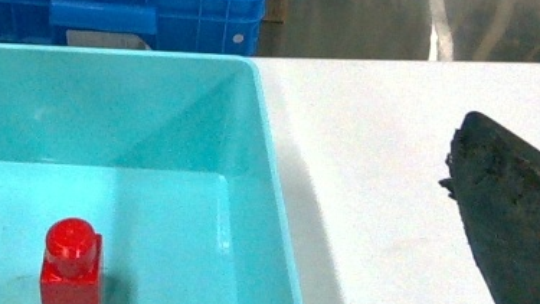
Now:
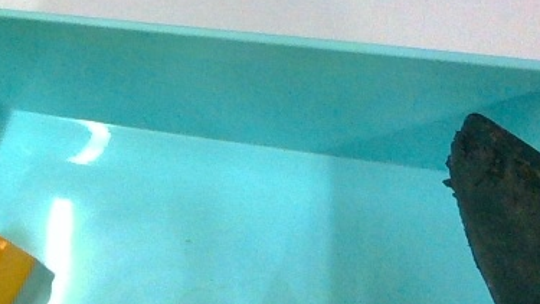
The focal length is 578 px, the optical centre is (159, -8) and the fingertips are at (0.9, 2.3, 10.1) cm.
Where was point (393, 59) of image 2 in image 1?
[148, 58]
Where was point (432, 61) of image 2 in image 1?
[169, 58]
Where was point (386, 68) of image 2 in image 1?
[143, 66]
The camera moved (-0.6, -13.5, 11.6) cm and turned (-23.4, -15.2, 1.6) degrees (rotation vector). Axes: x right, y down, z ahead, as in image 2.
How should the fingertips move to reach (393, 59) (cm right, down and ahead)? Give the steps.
Same point in image 1: (148, 58)
Lens distortion: small
Corrected for the turn = (148, 58) rotated by (23.4, 15.2, -1.6) degrees = (308, -189)
Disparity in y = -189 - 59 = -248 px
Pixels from centre = -189 - (-8) = -181 px
Depth = (focal length * move down - pixels from centre * move ahead) / disparity = (578 * (-13.5) - (-181) * 11.6) / (-248) = (-7803 - (-2099.6)) / (-248) = -5703.4 / (-248) = 23.0 cm
Right of the camera = (x - centre x) * depth / focal length = (393 - 159) * 23.0 / 578 = 9.3 cm
Down from the camera = (y - centre y) * depth / focal length = (59 - (-8)) * 23.0 / 578 = 2.7 cm
Offset = (right, down, depth) - fingertips = (9.3, 2.7, 23.0) - (0.9, 2.3, 10.1) = (8.4, 0.4, 12.9) cm
Is that point where the fingertips would close? no
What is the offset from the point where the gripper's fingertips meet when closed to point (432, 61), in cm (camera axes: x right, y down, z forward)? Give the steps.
Same point in image 1: (169, 58)
Lens distortion: small
Corrected for the turn = (169, 58) rotated by (23.4, 15.2, -1.6) degrees = (331, -190)
Disparity in y = -190 - 61 = -251 px
Pixels from centre = -190 - (-8) = -182 px
Depth = (focal length * move down - pixels from centre * move ahead) / disparity = (578 * (-13.5) - (-182) * 11.6) / (-251) = (-7803 - (-2111.2)) / (-251) = -5691.8 / (-251) = 22.7 cm
Right of the camera = (x - centre x) * depth / focal length = (432 - 159) * 22.7 / 578 = 10.7 cm
Down from the camera = (y - centre y) * depth / focal length = (61 - (-8)) * 22.7 / 578 = 2.7 cm
Offset = (right, down, depth) - fingertips = (10.7, 2.7, 22.7) - (0.9, 2.3, 10.1) = (9.8, 0.4, 12.6) cm
Is that point where the fingertips would close? no
